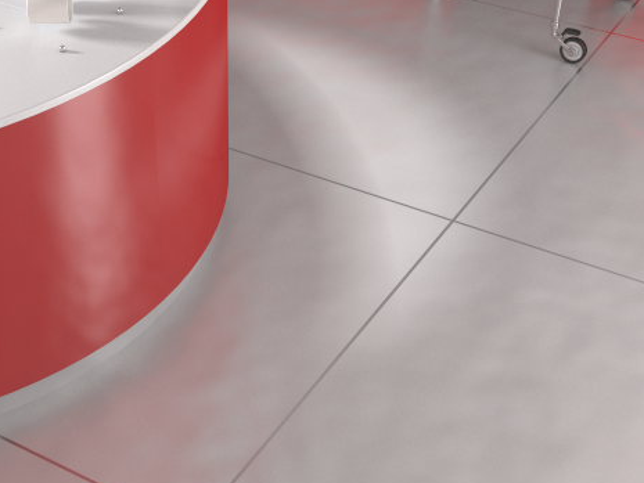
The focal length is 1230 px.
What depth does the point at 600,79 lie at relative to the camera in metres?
4.73

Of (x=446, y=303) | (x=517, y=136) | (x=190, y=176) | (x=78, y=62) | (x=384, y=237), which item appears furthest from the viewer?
(x=517, y=136)

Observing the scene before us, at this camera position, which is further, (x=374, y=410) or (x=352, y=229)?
(x=352, y=229)

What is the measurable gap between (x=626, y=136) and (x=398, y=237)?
3.38 feet

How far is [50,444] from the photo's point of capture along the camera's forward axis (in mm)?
3081

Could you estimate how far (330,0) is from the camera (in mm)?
5221

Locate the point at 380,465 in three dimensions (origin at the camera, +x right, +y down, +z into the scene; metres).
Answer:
(0.15, 0.56, 3.08)

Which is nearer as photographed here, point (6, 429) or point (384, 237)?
point (6, 429)

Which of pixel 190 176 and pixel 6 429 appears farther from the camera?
pixel 190 176

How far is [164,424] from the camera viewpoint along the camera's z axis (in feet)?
10.4

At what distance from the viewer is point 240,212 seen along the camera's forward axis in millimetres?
3955

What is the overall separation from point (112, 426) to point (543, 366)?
1183 millimetres

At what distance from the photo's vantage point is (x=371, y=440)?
10.3ft

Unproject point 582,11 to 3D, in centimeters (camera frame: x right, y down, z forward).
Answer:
(104, -93, 519)

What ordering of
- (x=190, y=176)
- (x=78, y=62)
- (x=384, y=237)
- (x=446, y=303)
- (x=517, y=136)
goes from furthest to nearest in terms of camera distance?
(x=517, y=136), (x=384, y=237), (x=446, y=303), (x=190, y=176), (x=78, y=62)

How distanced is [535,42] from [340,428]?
2.31 metres

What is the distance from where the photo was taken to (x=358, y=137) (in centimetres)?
435

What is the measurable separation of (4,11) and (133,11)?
329mm

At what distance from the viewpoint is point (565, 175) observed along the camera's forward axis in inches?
165

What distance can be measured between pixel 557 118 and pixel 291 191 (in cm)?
106

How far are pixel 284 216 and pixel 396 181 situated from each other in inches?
16.7

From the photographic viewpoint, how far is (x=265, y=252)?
12.4 ft

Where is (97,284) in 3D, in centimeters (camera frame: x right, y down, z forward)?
(-58, 11, 313)
